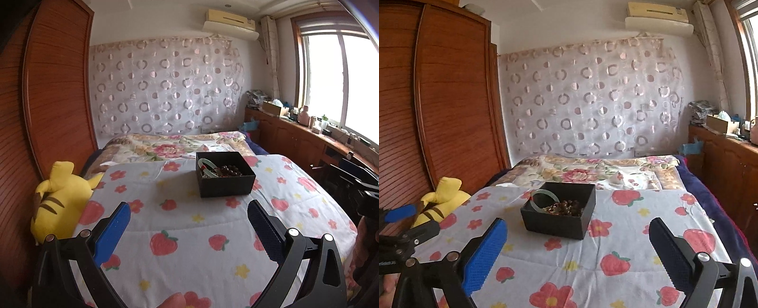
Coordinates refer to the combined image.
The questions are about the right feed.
Q: How far is the beads at 569,208 to the surface at 559,208 in cm?
A: It's about 2.4 cm.
Q: Estimate the real-world distance between the surface at 471,274 and the surface at 567,48. (in cm)
A: Straight line: 235.1 cm.
Q: From where the camera stands, is the surface at 578,105 or the beads at 569,208 closer?
A: Going with the beads at 569,208.
Q: Report the depth value at the surface at 703,136. (in cm)
A: Maybe 149.5 cm.
Q: Need the closer of the surface at 567,48 and the surface at 559,208 to the camera.
A: The nearer one is the surface at 559,208.
Q: Quick one: the surface at 471,274 nearer the lens than the surface at 448,187?
A: Yep.
Q: dist the surface at 537,25 to the surface at 578,105 in cm?
A: Approximately 134.1 cm.
Q: Give me the depth of the surface at 537,25. (in cm)
A: Somewhere near 192.2 cm.
